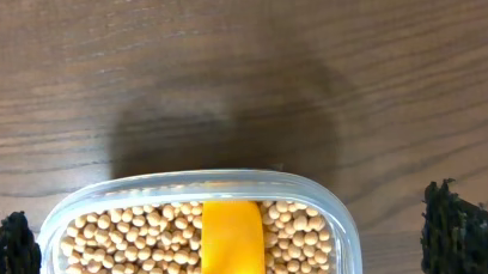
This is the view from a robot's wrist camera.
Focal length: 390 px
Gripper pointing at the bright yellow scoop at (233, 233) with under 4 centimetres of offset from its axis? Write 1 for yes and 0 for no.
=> 0
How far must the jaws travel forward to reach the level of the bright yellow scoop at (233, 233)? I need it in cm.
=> 7.3 centimetres from the fingertips.
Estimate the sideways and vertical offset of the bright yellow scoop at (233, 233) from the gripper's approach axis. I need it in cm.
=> Shift 0.9 centimetres to the right and 6.7 centimetres down.
